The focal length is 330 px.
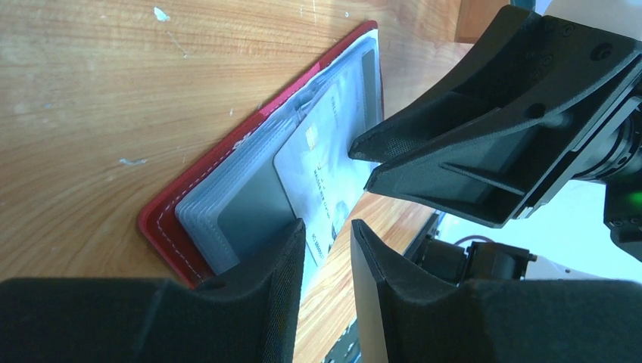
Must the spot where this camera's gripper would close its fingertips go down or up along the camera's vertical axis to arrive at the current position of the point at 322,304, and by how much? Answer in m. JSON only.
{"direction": "down", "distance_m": 0.067}

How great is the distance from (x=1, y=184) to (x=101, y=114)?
0.080 feet

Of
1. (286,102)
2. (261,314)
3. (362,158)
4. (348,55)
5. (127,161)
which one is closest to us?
(261,314)

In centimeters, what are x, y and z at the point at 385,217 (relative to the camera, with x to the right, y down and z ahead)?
(5.7, 3.2, 31.7)

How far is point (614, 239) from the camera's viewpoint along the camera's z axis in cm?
23.3

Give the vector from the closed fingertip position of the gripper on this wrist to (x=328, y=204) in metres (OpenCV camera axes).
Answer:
(0.002, -0.008, 0.026)

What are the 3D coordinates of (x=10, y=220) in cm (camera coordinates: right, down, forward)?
(-6.8, 0.8, 6.9)

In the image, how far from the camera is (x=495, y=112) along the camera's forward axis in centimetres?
15.4

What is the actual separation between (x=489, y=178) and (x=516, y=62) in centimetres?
6.9

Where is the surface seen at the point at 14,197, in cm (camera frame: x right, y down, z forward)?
(-6.7, 0.3, 6.9)

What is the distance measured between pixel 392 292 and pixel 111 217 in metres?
0.076

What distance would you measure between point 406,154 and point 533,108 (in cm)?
6.0

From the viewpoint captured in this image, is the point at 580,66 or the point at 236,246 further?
the point at 580,66

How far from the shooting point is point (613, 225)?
22.7cm

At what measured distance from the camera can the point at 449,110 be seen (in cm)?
18.4

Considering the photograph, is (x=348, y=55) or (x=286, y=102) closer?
(x=286, y=102)

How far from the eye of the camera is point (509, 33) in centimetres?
17.2

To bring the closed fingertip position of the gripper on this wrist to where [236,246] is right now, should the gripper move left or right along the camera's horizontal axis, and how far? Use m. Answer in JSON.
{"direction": "left", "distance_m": 0.031}

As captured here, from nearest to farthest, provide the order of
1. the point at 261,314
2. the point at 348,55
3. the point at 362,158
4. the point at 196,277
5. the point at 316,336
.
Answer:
the point at 261,314 → the point at 196,277 → the point at 348,55 → the point at 362,158 → the point at 316,336

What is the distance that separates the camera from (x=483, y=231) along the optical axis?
30.26 inches

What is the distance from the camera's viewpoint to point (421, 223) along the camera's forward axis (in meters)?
0.494

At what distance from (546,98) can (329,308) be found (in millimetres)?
196

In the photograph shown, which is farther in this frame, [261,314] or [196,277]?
[196,277]

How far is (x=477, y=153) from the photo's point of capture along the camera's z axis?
0.162m

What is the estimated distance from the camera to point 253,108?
0.407ft

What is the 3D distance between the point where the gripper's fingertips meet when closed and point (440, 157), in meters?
0.064

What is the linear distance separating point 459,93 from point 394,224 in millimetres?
200
